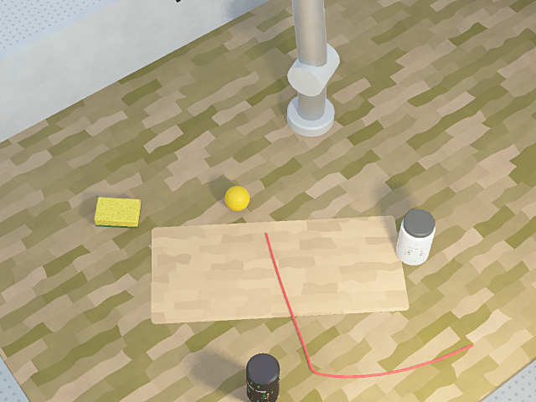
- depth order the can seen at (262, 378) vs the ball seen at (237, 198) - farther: The ball
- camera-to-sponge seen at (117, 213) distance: 7 feet
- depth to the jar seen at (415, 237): 7 feet
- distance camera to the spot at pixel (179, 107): 8 feet
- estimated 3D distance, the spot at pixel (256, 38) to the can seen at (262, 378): 3 feet
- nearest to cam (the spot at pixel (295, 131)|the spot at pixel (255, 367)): The spot at pixel (255, 367)
